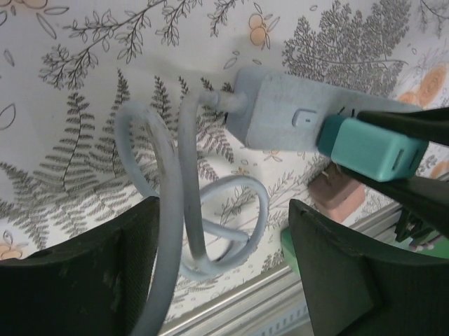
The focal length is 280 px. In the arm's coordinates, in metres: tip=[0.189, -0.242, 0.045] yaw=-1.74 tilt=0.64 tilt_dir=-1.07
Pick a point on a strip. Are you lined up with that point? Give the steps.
Strip: pixel (281, 115)
Where the gripper would land if lowered straight down: (195, 174)
Error right in the picture ≈ 0.041 m
Error up in the picture ≈ 0.041 m
Picture right, in the arm's axes = (cos(yaw), sin(yaw)) = (cos(-1.74), sin(-1.74)) = (-0.168, -0.986)
Picture up, in the arm's axes = (-sin(yaw), cos(yaw)) = (0.986, -0.168)
Move = error right * picture right + error up * picture up = 0.041 * (-0.168, -0.986) + 0.041 * (0.986, -0.168) = (0.034, -0.047) m
Goal = tip + move = (0.189, -0.242) + (0.034, -0.047) = (0.223, -0.289) m
Length of the move = sqrt(0.034^2 + (-0.047)^2) = 0.058 m
Lined up (within 0.02 m)? 0.058 >= 0.02, so no
